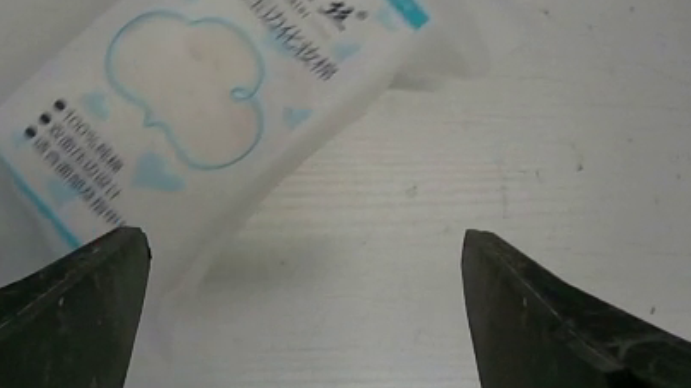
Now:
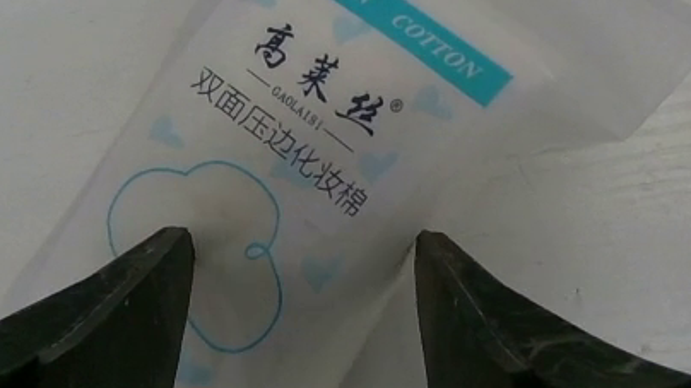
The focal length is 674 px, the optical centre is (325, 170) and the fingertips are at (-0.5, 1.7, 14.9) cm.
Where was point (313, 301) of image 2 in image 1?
[285, 139]
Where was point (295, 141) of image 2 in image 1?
[284, 21]
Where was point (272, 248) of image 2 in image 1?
[256, 94]
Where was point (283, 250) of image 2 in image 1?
[266, 96]
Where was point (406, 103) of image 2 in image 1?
[369, 14]
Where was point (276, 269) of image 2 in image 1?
[258, 108]
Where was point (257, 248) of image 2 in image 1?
[242, 92]
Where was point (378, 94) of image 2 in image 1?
[351, 4]
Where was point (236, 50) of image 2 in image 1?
out of view
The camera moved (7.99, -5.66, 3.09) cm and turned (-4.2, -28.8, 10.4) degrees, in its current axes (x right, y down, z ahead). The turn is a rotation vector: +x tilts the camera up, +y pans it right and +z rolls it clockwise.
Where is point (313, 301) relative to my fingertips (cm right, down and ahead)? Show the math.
In image 1: (285, 139)
Lens distortion: small
With the camera's turn undone = (285, 139) rotated by (4.2, 28.8, -10.4) degrees = (633, 58)
Parallax in x = 633 - 313 = 320 px
Pixels from centre = 633 - 325 = 308 px
Depth = (focal length * move right - pixels from centre * move ahead) / parallax = (674 * 7.99 - 308 * 3.09) / 320 = (5385.26 - 951.72) / 320 = 4433.54 / 320 = 13.9 cm
Right of the camera = (x - centre x) * depth / focal length = (313 - 325) * 13.9 / 674 = -0.2 cm
Down from the camera = (y - centre y) * depth / focal length = (301 - 170) * 13.9 / 674 = 2.7 cm
From the fingertips = (right, down, depth) - fingertips = (-0.2, 2.7, 13.9) - (-0.5, 1.7, 14.9) = (0.3, 1.0, -1.0) cm
Between the fingers? yes
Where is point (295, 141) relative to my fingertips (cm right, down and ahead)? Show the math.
In image 1: (284, 21)
Lens distortion: small
With the camera's turn undone = (284, 21) rotated by (4.2, 28.8, -10.4) degrees = (608, -72)
Parallax in x = 608 - 295 = 313 px
Pixels from centre = 608 - 325 = 283 px
Depth = (focal length * move right - pixels from centre * move ahead) / parallax = (674 * 7.99 - 283 * 3.09) / 313 = (5385.26 - 874.47) / 313 = 4510.79 / 313 = 14.4 cm
Right of the camera = (x - centre x) * depth / focal length = (295 - 325) * 14.4 / 674 = -0.6 cm
Down from the camera = (y - centre y) * depth / focal length = (141 - 170) * 14.4 / 674 = -0.6 cm
From the fingertips = (right, down, depth) - fingertips = (-0.6, -0.6, 14.4) - (-0.5, 1.7, 14.9) = (-0.1, -2.3, -0.5) cm
Between the fingers? no
